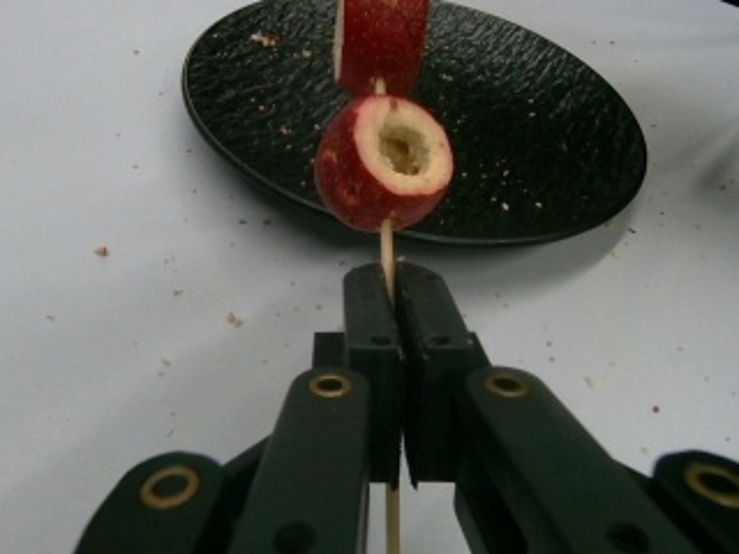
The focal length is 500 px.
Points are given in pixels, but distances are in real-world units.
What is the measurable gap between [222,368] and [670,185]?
8.95 inches

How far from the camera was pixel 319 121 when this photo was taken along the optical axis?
0.222 meters

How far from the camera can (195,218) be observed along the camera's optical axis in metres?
0.185

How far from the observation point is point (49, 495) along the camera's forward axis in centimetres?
11.7

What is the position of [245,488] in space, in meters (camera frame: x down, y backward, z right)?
(0.027, -0.064, -0.016)

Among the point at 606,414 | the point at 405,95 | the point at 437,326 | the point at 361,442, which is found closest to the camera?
the point at 361,442

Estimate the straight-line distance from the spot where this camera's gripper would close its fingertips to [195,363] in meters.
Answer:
0.066

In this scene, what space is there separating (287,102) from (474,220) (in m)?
0.104

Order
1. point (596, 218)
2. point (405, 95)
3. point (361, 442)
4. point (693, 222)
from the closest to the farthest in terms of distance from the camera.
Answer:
point (361, 442)
point (405, 95)
point (596, 218)
point (693, 222)

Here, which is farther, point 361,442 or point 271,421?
point 271,421

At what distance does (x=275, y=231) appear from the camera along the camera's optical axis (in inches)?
7.35

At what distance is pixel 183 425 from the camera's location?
13.4 centimetres

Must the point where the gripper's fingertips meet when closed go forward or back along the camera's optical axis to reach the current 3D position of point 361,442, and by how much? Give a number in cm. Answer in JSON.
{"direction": "back", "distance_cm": 5.4}

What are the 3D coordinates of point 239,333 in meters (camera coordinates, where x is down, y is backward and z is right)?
(0.018, -0.156, -0.041)

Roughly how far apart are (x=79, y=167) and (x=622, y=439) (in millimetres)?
216

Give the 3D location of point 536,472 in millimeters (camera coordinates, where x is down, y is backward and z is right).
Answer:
(21, -56, 18)

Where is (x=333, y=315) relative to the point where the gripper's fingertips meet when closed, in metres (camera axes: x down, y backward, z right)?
(0.005, -0.053, -0.014)

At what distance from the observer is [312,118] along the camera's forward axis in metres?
0.222

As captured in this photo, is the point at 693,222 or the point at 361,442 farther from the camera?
the point at 693,222

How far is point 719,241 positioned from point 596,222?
0.084 m

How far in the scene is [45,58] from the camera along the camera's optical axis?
23.9cm

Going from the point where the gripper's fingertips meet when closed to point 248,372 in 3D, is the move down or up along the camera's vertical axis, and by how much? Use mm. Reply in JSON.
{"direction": "down", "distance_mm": 21}

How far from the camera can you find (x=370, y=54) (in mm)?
110

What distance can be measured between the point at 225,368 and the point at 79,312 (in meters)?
0.050

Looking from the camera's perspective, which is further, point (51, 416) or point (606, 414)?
point (606, 414)

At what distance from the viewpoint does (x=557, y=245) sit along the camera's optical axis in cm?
20.8

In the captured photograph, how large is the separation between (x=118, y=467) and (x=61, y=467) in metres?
0.014
